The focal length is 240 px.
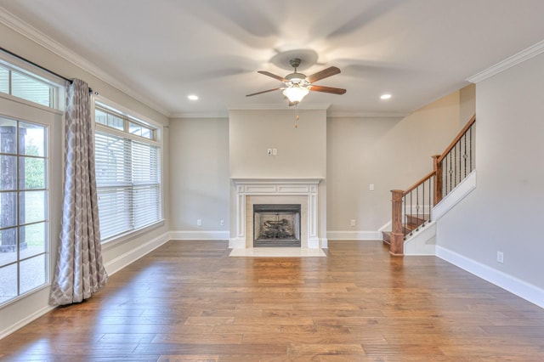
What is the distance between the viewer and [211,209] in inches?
204

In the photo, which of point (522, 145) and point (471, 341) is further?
point (522, 145)

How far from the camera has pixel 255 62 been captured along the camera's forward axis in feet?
9.27

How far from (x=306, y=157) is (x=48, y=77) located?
3.69 m

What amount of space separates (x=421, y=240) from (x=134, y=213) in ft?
15.9

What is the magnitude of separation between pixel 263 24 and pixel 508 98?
2975 millimetres

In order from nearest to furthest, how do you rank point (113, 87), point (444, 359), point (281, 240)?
point (444, 359) < point (113, 87) < point (281, 240)

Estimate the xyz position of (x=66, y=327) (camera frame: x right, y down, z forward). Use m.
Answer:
(-1.82, 1.30, 2.16)

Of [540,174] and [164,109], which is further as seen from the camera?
[164,109]

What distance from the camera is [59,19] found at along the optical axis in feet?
6.84

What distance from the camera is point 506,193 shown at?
2.87 meters

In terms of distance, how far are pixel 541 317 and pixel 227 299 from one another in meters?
3.05

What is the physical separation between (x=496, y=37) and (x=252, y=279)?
3.69 meters

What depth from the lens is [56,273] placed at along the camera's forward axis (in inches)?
98.4

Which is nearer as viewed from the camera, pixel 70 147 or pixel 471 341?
pixel 471 341

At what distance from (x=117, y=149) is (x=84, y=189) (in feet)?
3.93

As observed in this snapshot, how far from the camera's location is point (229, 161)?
4.68 metres

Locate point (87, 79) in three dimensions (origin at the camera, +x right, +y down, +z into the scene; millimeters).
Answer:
(-2224, -1222, 2932)

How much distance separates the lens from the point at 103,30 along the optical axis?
222 cm

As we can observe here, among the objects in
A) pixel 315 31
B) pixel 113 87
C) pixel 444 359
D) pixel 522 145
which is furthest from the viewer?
pixel 113 87

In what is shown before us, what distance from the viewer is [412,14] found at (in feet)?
6.60

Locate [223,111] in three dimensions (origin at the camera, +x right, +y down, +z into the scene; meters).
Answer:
(-0.98, -1.41, 4.95)

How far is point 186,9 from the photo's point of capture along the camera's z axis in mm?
1957
